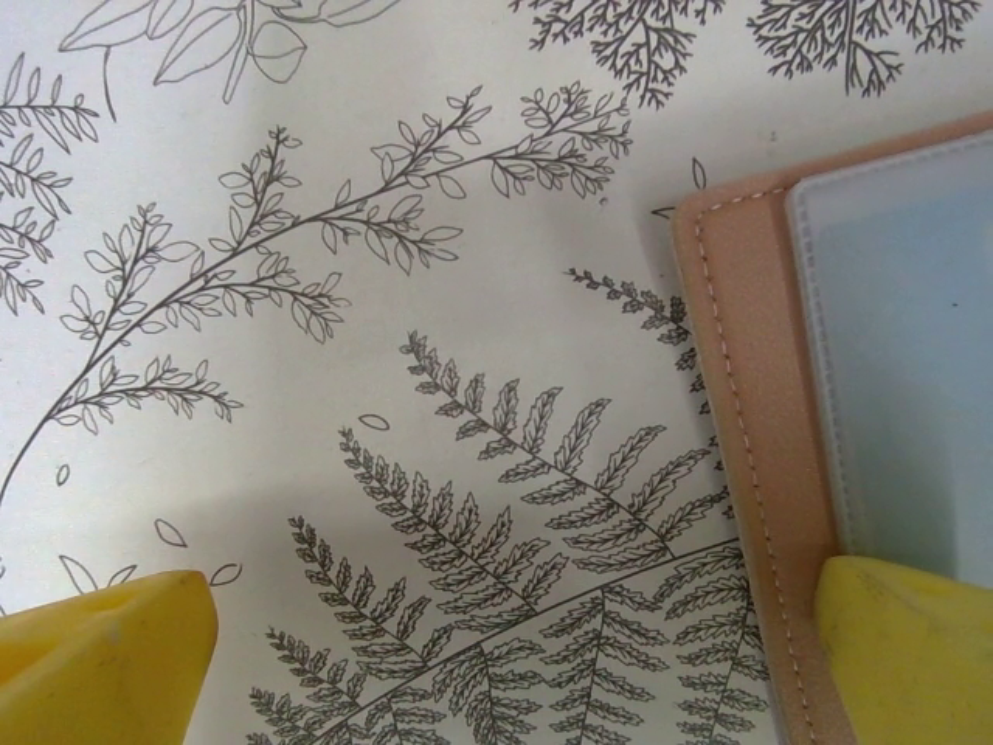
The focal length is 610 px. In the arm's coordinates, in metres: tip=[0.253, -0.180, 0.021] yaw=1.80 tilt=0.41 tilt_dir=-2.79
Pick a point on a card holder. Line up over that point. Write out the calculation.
Card holder: at (736, 255)
Spot straight below the gripper: (515, 574)
Offset right in the picture: about 0.035 m
Offset up in the picture: about 0.051 m
Picture right, in the arm's axes = (cos(yaw), sin(yaw)) = (cos(1.80), sin(1.80)) = (-0.227, 0.974)
Picture up, in the arm's axes = (-sin(yaw), cos(yaw)) = (-0.974, -0.227)
Move = offset right * picture right + offset up * picture up = 0.035 * (-0.227, 0.974) + 0.051 * (-0.974, -0.227) = (-0.058, 0.023) m
New position = tip + move = (0.253, -0.180) + (-0.058, 0.023) = (0.195, -0.157) m
Distance to move = sqrt((-0.058)^2 + 0.023^2) = 0.062 m
Lined up already (within 0.02 m)? 0.062 >= 0.02, so no
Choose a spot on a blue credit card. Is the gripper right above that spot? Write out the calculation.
Blue credit card: at (894, 232)
Spot straight below the gripper: (515, 574)
Offset right in the picture: about 0.058 m
Offset up in the picture: about 0.054 m
Picture right, in the arm's axes = (cos(yaw), sin(yaw)) = (cos(1.80), sin(1.80)) = (-0.227, 0.974)
Picture up, in the arm's axes = (-sin(yaw), cos(yaw)) = (-0.974, -0.227)
Move = offset right * picture right + offset up * picture up = 0.058 * (-0.227, 0.974) + 0.054 * (-0.974, -0.227) = (-0.066, 0.044) m
New position = tip + move = (0.253, -0.180) + (-0.066, 0.044) = (0.187, -0.136) m
Distance to move = sqrt((-0.066)^2 + 0.044^2) = 0.079 m
Lined up (within 0.02 m)? 0.079 >= 0.02, so no
